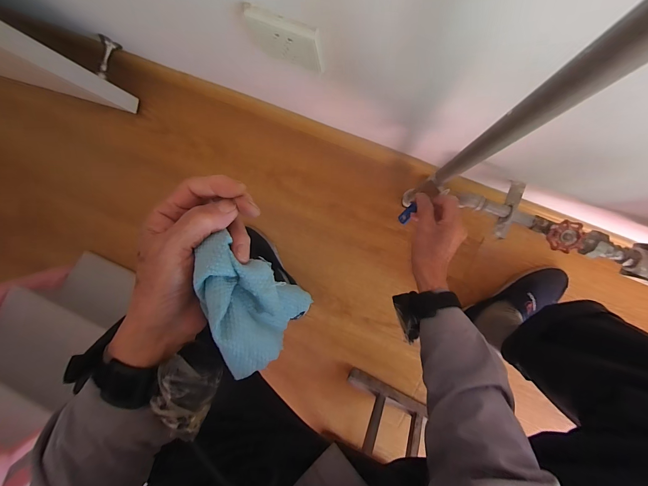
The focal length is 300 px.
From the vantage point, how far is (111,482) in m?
0.265

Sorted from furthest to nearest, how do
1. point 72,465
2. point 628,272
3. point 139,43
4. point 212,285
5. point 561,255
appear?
point 139,43, point 561,255, point 628,272, point 72,465, point 212,285

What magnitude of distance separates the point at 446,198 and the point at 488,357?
0.712 feet

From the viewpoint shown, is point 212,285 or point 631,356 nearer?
point 212,285

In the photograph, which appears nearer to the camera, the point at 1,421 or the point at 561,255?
the point at 561,255

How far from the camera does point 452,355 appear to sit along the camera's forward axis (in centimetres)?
37.6

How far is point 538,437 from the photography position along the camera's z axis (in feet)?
1.319

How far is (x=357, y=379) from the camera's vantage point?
2.455 ft

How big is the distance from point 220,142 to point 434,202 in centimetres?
57.6

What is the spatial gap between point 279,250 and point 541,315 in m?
0.548

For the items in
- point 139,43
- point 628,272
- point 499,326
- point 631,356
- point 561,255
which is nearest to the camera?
point 631,356

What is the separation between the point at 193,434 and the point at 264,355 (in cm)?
10.4

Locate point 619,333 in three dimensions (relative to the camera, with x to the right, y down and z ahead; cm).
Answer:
(42.8, 13.1, 44.0)

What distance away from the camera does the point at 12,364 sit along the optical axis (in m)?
0.755

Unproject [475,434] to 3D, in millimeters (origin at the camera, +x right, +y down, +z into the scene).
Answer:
(160, 202, 321)

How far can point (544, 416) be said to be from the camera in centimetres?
68.1

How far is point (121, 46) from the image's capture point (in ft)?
2.327

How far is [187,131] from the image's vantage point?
79.2cm

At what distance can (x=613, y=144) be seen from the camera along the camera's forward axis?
42.0 centimetres

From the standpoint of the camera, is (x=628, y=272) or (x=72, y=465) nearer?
(x=72, y=465)

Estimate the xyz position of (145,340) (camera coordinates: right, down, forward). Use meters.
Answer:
(-0.141, 0.077, 0.240)

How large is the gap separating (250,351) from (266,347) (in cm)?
1.4

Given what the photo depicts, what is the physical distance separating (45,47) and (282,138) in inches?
18.71
